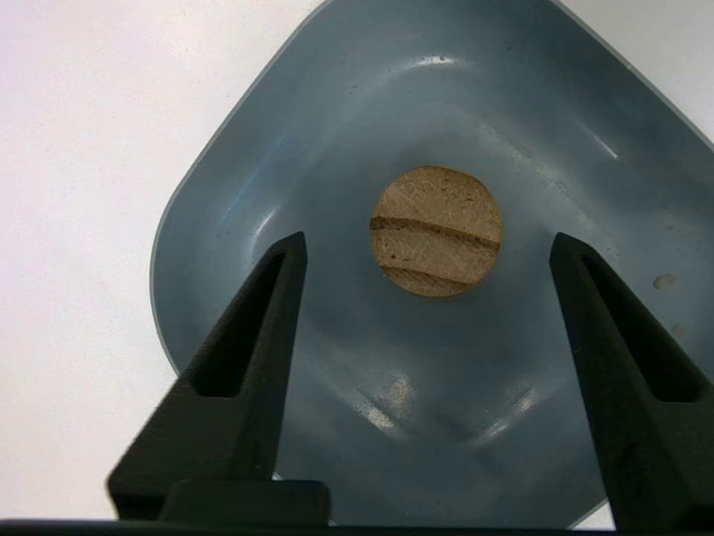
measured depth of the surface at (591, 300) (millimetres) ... 94
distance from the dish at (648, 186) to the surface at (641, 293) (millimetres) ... 29
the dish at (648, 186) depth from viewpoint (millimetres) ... 118
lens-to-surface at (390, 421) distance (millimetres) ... 147
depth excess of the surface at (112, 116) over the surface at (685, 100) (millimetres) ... 32
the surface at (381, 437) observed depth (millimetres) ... 147
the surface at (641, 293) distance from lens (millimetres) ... 126
